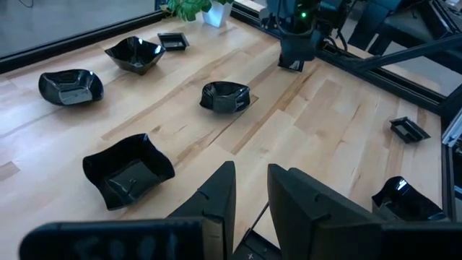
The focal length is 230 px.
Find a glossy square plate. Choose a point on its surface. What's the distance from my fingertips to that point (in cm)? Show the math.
Where the fingertips would meet: pixel (254, 173), depth ~ 11.0 cm
Glossy square plate: pixel (135, 54), depth ~ 48.9 cm
Forward = object depth - fingertip depth = 48.9 - 11.0 = 37.9 cm
Right of the fingertips ~ -21.6 cm
Down from the fingertips ~ -18.2 cm
Total distance = sqrt(forward**2 + right**2 + down**2) = sqrt(37.9**2 + (-21.6)**2 + (-18.2)**2) = 47.3 cm
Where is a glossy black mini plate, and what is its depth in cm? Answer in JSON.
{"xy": [125, 170], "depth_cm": 32.3}
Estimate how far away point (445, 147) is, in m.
0.488
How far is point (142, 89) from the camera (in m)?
0.438
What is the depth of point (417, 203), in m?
0.343
